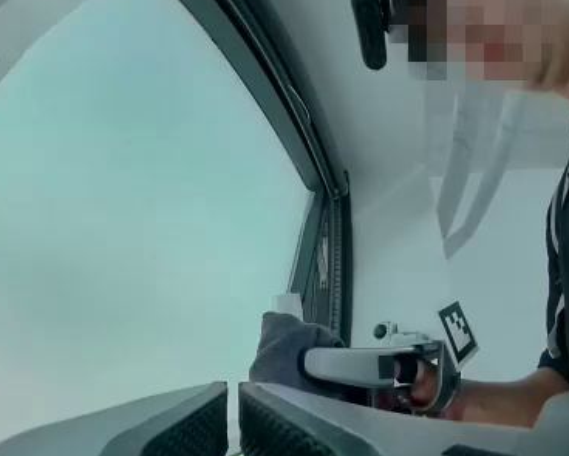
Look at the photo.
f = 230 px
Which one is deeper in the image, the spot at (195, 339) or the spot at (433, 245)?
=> The spot at (433, 245)
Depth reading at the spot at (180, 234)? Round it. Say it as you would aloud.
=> Thirteen inches
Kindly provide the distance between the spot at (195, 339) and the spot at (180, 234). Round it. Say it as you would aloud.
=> Seven inches
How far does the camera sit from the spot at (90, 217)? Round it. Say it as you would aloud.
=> Eight inches
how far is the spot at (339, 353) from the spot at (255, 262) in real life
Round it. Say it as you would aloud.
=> Fourteen inches
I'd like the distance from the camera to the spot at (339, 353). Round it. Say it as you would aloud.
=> Seven inches
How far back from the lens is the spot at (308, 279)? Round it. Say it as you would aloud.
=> Twenty-six inches
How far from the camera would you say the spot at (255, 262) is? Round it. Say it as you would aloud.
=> Twenty inches
